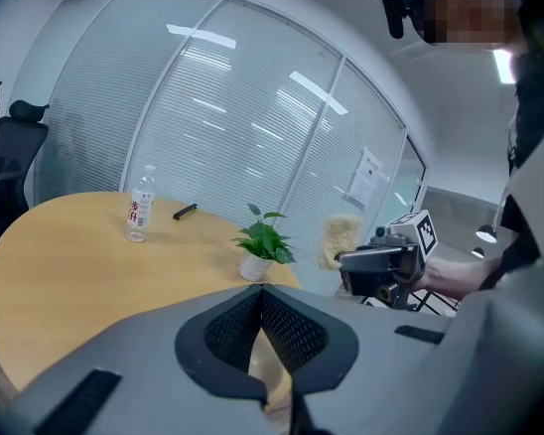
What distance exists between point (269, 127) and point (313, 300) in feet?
3.459

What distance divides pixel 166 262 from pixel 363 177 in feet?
5.018

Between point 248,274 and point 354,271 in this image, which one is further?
point 248,274

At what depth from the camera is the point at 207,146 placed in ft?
2.729

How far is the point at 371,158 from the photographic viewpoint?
4.021 feet

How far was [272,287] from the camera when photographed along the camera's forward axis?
0.346 ft

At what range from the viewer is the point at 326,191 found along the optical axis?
1172mm

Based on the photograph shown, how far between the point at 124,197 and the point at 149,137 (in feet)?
1.459

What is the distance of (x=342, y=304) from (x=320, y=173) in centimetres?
115.8

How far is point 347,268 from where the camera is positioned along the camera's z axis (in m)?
0.188

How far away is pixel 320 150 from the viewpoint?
1065 mm

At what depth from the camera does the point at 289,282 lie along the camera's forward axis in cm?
53.1

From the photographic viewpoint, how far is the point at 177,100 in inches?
26.73

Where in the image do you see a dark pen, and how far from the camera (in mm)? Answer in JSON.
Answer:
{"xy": [185, 212], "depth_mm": 672}

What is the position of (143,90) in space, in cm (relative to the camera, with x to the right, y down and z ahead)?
(-82.6, -82.7, 57.7)

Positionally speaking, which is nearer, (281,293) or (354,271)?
(281,293)

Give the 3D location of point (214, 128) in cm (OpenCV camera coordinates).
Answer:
(-35.4, -56.2, 81.1)

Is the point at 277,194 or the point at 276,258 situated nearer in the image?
the point at 276,258
